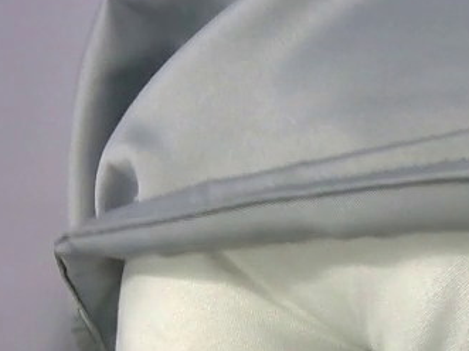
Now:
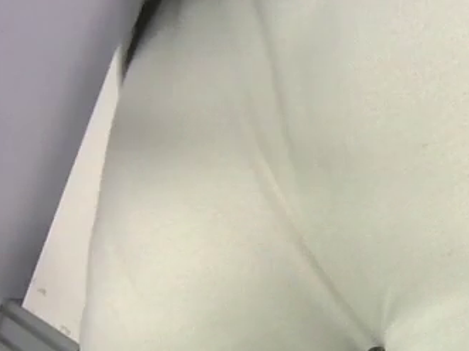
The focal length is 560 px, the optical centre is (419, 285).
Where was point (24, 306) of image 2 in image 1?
out of view
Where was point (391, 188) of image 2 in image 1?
out of view
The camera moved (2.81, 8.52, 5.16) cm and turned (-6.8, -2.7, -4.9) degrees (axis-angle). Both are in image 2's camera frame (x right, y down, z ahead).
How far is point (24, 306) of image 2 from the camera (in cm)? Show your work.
Same point in image 1: out of view, so can't triangulate
Depth by eye ≈ 63.5 cm
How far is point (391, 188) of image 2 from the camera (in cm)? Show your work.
Same point in image 1: out of view, so can't triangulate
Depth by eye ≈ 12.4 cm
